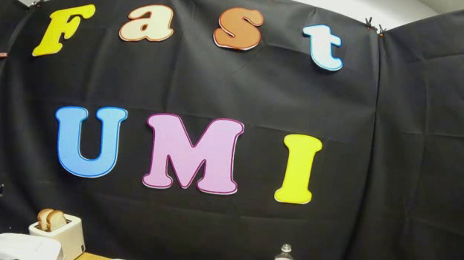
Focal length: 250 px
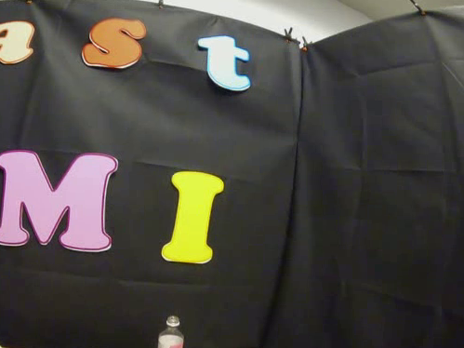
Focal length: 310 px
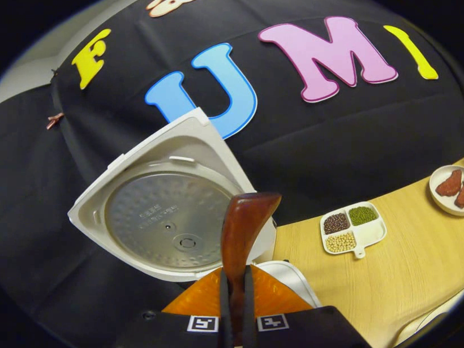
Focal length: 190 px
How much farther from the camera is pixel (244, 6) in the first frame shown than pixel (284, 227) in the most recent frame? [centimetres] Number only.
47.4
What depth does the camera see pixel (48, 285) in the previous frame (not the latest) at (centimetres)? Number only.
66.5
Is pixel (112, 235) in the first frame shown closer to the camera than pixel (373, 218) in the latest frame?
no
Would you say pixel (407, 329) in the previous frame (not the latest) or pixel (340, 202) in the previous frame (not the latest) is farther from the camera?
pixel (340, 202) in the previous frame (not the latest)
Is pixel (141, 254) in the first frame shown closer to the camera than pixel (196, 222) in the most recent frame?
no
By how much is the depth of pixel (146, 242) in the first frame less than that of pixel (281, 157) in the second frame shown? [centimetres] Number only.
25.1
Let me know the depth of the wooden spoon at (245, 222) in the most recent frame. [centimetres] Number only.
9.8
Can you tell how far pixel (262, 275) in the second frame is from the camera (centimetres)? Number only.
94.8
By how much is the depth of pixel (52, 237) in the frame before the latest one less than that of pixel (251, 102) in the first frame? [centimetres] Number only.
22.3
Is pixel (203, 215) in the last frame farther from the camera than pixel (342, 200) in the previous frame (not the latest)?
no
